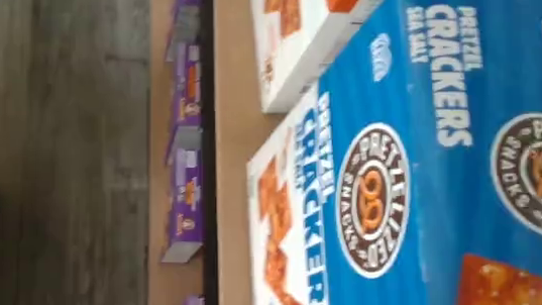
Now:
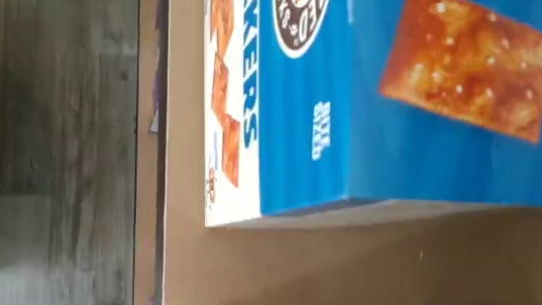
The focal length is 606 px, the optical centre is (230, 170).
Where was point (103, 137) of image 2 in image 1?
[114, 270]
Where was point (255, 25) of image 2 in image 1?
[319, 234]
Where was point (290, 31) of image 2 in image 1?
[358, 254]
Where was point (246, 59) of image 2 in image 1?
[310, 257]
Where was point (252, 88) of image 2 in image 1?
[320, 284]
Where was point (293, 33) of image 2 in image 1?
[362, 257]
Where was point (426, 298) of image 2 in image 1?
out of view
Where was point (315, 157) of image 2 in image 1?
out of view
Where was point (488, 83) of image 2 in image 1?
out of view
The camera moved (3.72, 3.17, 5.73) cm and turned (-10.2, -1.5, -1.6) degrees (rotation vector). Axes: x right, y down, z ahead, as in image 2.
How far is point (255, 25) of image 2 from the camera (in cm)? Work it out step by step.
Same point in image 1: (319, 234)
Lens distortion: small
Corrected for the turn = (319, 234) rotated by (10.2, 1.5, 1.6) degrees = (335, 129)
Parallax in y = 129 - 25 = 104 px
Pixels from centre = 129 - 170 = -41 px
Depth = (focal length * move down - pixels from centre * move ahead) / parallax = (606 * 3.17 - (-41) * 5.73) / 104 = (1921.02 - (-234.93)) / 104 = 2155.95 / 104 = 20.7 cm
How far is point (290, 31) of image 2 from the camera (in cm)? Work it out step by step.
Same point in image 1: (358, 254)
Lens distortion: small
Corrected for the turn = (358, 254) rotated by (10.2, 1.5, 1.6) degrees = (373, 149)
Parallax in y = 149 - 31 = 118 px
Pixels from centre = 149 - 170 = -21 px
Depth = (focal length * move down - pixels from centre * move ahead) / parallax = (606 * 3.17 - (-21) * 5.73) / 118 = (1921.02 - (-120.33)) / 118 = 2041.35 / 118 = 17.3 cm
